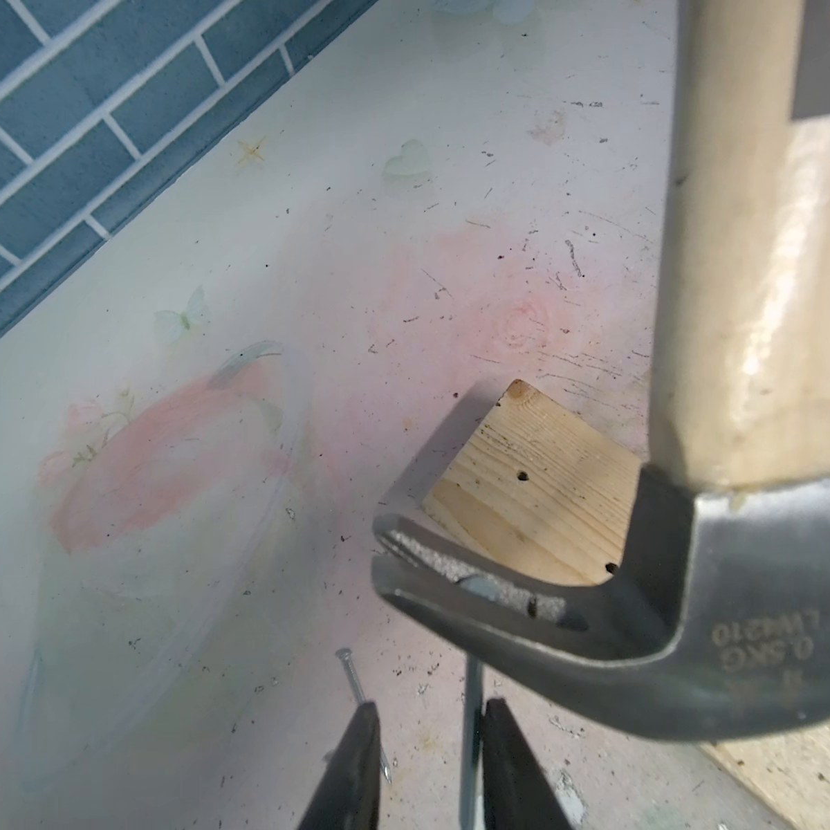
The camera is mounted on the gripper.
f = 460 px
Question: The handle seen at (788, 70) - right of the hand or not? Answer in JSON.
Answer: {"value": true}

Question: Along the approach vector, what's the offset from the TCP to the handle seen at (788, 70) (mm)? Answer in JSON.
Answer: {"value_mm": 12}

